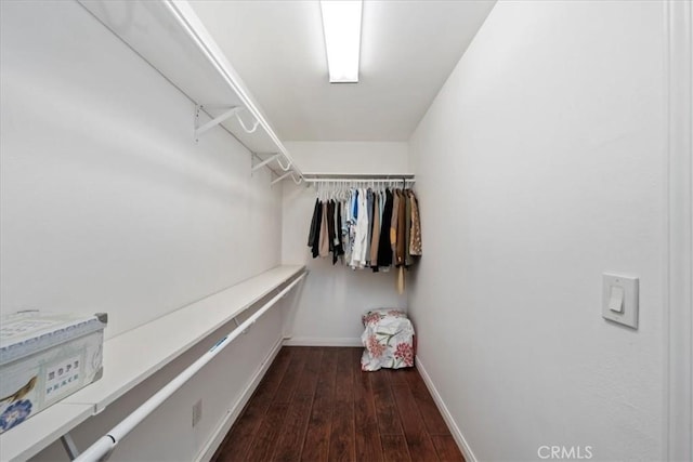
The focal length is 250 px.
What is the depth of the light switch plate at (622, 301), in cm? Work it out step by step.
Endpoints: (622, 275), (621, 325)
Physical size: about 12.4 cm
Apparent size = sqrt((622 - 621)^2 + (325 - 275)^2) = 50 px
Depth = focal length * physical size / apparent size = 250 * 12.4 / 50 = 62.0 cm
